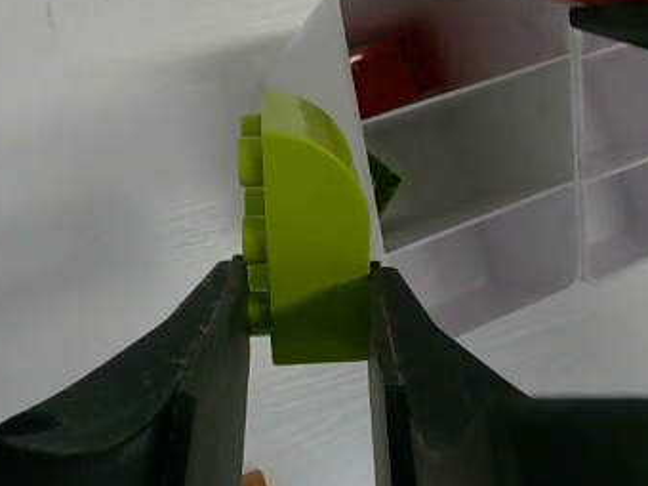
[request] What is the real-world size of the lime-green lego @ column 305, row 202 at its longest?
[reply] 5.4 centimetres.
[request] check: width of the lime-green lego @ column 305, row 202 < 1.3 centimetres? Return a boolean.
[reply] False
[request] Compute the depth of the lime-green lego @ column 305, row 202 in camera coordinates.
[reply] 14.1 centimetres.
